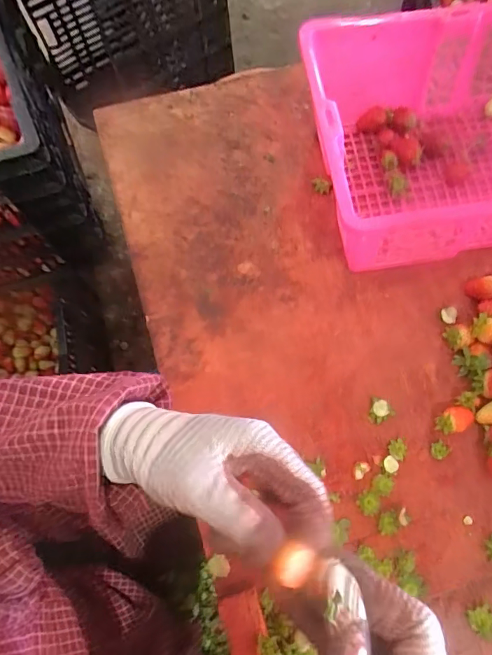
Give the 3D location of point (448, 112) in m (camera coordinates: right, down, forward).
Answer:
(0.216, -0.217, 0.488)

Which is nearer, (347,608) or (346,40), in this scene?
(347,608)

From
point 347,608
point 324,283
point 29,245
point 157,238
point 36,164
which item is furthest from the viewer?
point 29,245

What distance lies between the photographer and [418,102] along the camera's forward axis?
18.81 inches

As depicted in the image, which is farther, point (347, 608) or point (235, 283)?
point (235, 283)

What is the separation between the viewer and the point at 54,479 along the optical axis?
272 mm

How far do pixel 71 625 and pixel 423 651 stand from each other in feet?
0.824

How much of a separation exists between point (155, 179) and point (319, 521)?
0.387 m

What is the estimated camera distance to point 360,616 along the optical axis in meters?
0.171

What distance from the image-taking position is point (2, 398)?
0.992 ft

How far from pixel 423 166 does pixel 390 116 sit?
58mm

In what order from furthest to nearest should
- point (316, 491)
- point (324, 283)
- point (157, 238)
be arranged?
1. point (157, 238)
2. point (324, 283)
3. point (316, 491)

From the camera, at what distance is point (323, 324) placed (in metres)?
0.399

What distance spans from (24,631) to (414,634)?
22.9 cm

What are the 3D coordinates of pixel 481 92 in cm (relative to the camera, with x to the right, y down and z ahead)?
(24.8, -23.5, 48.1)

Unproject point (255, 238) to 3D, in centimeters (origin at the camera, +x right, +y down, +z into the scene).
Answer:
(1.4, -7.8, 44.9)

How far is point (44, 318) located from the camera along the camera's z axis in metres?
0.891

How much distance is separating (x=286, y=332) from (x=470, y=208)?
0.582ft

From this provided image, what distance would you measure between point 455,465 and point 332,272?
20.5 cm

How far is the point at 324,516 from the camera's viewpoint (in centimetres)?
21.2

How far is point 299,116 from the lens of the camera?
50.5 centimetres

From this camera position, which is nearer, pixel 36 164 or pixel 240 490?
pixel 240 490

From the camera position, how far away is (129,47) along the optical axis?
2.821 ft
